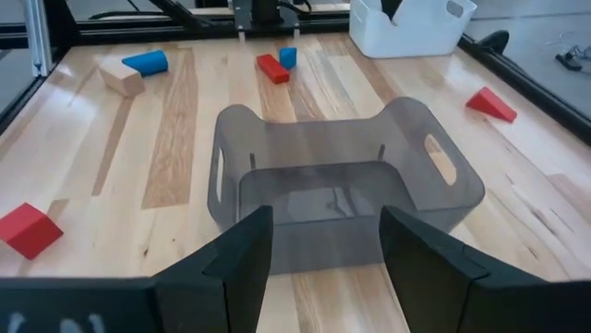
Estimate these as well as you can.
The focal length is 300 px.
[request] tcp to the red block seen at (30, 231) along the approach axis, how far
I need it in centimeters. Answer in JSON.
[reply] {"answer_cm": 11.3}
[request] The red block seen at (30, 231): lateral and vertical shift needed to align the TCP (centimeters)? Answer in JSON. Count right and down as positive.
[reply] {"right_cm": -23.2, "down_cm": 7.8}
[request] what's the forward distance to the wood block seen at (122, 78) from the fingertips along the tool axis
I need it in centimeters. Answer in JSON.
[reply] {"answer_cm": 33.0}
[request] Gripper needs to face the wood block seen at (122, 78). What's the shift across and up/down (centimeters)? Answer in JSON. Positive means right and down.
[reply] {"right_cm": -25.6, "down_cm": -2.8}
